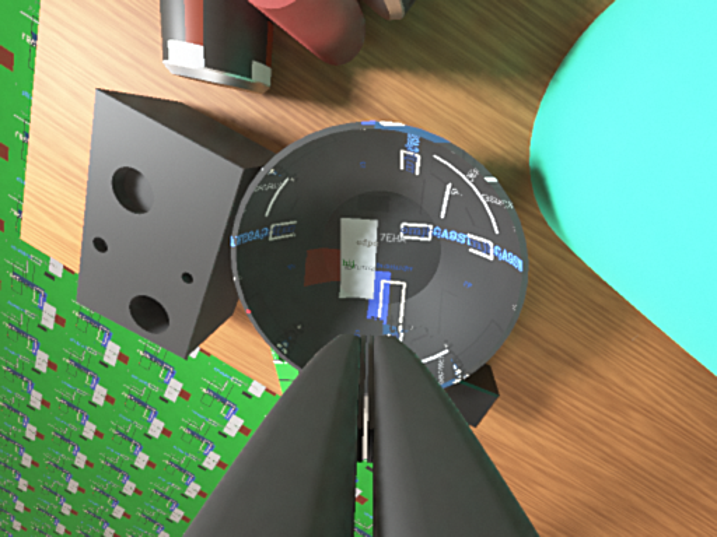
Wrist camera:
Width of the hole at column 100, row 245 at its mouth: 0.4 inches
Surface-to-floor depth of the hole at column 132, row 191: 0.3 inches
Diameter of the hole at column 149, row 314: 1.1 inches
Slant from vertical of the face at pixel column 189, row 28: 86 deg
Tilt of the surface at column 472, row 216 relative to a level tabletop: 53 deg
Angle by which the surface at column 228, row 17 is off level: 40 deg
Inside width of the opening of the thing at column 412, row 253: 6.0 inches
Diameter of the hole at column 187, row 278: 0.3 inches
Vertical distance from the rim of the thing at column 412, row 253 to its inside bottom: 2.1 inches
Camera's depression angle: 66 deg
